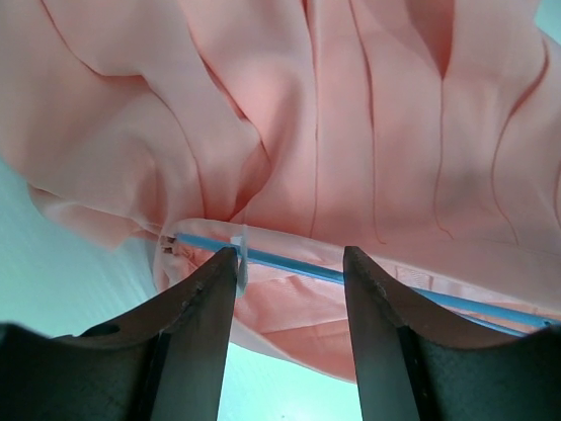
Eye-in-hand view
is the camera less than 10 centimetres away from the point at [298, 411]
no

How much more remote from the camera is the point at [85, 293] than the point at [42, 195], in centimetres?
5.0

Depth to the point at [354, 152], please. Use centimetres.
22.3

Is it the point at [345, 179] or the point at [366, 269] that's closer to the camera?
point at [366, 269]

What's the depth to the point at [389, 70], in centimetres?
22.4

